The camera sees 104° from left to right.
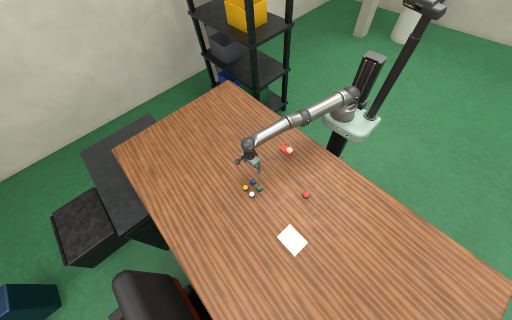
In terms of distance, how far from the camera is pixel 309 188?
121.8 cm

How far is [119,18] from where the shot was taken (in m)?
2.277

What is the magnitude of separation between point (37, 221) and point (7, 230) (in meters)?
0.297

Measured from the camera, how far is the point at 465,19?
3319mm

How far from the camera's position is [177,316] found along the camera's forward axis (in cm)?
95.9

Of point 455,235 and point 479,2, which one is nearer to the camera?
point 455,235

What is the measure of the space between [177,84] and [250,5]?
7.045 ft

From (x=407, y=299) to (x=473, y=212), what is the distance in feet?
5.482

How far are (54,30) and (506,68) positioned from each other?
18.519 feet

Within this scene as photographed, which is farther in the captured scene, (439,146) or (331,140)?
(439,146)

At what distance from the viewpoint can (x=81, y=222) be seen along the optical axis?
1.810 meters

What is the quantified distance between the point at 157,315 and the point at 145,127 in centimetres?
134.2

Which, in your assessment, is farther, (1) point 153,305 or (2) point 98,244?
(2) point 98,244

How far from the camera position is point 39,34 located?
1.956 m

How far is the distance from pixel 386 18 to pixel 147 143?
479.5 cm

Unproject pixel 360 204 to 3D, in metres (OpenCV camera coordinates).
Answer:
(0.593, 0.253, 1.144)

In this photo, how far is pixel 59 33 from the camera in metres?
2.040

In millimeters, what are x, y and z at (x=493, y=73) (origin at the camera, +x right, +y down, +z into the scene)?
(3347, -1219, 2841)

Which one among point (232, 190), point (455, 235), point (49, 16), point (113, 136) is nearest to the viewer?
point (232, 190)

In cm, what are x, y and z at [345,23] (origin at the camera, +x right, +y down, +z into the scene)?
(171.2, -261.1, 385.6)

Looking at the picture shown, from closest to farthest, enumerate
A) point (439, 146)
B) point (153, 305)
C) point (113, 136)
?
point (153, 305)
point (113, 136)
point (439, 146)

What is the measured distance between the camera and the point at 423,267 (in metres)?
0.962

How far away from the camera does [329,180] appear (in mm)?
1236
